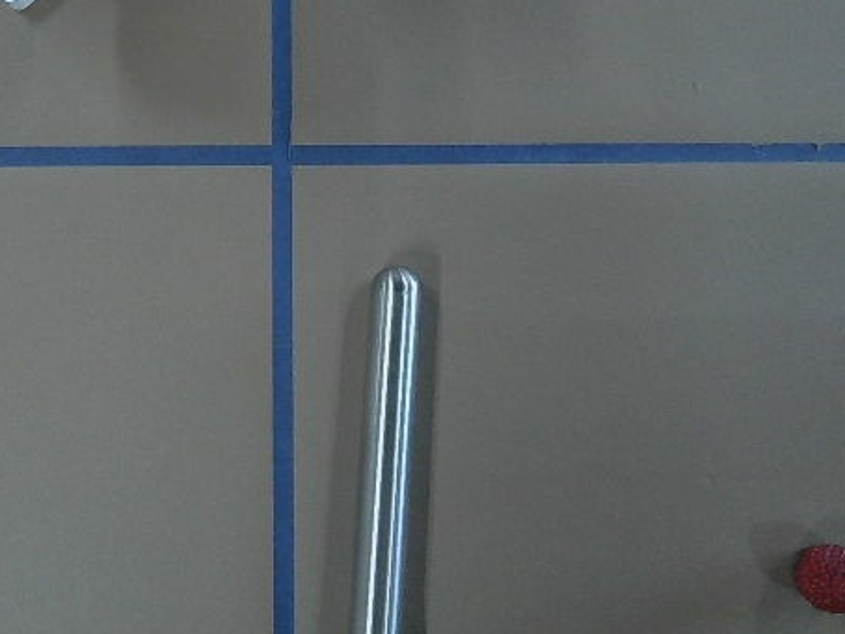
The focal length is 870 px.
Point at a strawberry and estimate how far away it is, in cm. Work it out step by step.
Pixel: (831, 577)
Edge pixels: (832, 545), (832, 612)
Apparent size = 612 - 545 = 67 px
Real size ≈ 2.9 cm
Distance from the camera = focal length × real size / apparent size = 870 × 2.9 / 67 = 37.7 cm
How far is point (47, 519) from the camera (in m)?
0.410
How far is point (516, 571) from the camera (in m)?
0.413
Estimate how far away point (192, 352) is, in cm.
41.5
